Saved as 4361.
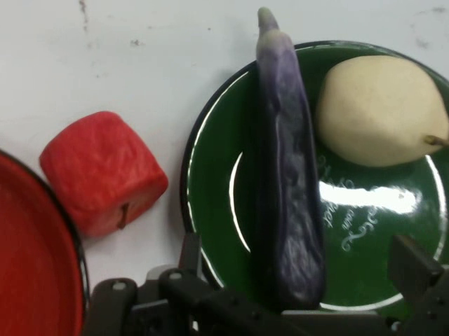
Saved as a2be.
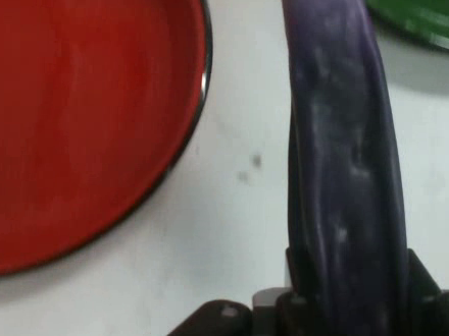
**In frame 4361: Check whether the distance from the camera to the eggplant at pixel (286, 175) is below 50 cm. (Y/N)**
Y.

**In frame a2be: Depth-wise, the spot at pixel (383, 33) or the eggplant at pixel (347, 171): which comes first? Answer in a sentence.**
When the spot at pixel (383, 33) and the eggplant at pixel (347, 171) are compared by distance to the camera, the closer is the eggplant at pixel (347, 171).

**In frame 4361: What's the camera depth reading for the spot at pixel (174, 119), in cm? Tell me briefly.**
The depth of the spot at pixel (174, 119) is 32.0 cm.

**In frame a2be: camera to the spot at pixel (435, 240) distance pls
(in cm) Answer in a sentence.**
The spot at pixel (435, 240) has a depth from the camera of 30.8 cm.

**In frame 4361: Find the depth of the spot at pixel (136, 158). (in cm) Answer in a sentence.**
The spot at pixel (136, 158) has a depth from the camera of 25.4 cm.

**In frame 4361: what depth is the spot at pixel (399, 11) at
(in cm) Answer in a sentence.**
The camera sees the spot at pixel (399, 11) at a depth of 36.9 cm.

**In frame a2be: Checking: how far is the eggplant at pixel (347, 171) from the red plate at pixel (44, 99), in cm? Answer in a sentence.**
From the eggplant at pixel (347, 171) to the red plate at pixel (44, 99) it is 22.1 cm.

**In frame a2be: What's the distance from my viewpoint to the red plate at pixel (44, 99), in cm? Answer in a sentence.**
The depth of the red plate at pixel (44, 99) is 33.4 cm.

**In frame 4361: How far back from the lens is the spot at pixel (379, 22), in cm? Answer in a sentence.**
The distance from the camera to the spot at pixel (379, 22) is 36.4 cm.

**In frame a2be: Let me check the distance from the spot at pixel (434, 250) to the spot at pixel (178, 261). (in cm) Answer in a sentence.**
From the spot at pixel (434, 250) to the spot at pixel (178, 261) it is 12.9 cm.

